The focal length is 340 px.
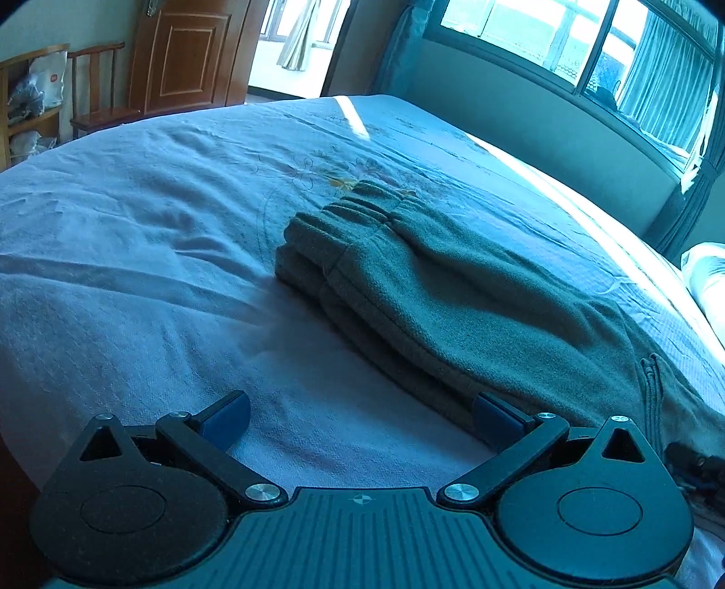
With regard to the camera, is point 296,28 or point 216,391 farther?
point 296,28

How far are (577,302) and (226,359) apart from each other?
0.288 m

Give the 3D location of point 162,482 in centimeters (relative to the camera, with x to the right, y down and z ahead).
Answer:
(-4.3, 3.6, 5.7)

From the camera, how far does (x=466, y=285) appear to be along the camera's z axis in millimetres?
236

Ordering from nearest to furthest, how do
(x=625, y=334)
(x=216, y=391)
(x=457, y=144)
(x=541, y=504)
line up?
1. (x=541, y=504)
2. (x=216, y=391)
3. (x=625, y=334)
4. (x=457, y=144)

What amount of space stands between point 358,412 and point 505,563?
0.116 metres

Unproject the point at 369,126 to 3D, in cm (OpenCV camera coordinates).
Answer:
(1.4, -37.4, 60.4)

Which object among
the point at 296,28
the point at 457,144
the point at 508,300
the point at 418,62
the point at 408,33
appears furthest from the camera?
the point at 296,28

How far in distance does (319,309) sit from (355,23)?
1842 millimetres

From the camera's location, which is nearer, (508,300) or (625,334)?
(508,300)

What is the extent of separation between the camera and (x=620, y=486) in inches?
2.03

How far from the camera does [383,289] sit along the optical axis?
180 millimetres

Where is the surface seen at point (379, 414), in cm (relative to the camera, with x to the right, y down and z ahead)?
(0.8, 4.8, 15.7)

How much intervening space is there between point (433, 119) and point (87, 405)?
122.1cm

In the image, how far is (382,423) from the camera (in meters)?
0.153

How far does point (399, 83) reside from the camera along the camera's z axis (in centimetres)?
131.7

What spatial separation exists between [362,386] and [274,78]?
3.709 m

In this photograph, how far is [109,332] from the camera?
137 mm

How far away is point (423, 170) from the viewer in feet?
1.606

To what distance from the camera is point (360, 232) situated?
20.7 cm

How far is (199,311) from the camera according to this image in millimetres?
171

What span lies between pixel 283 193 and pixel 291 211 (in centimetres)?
3.4

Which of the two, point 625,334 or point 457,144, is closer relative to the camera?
point 625,334
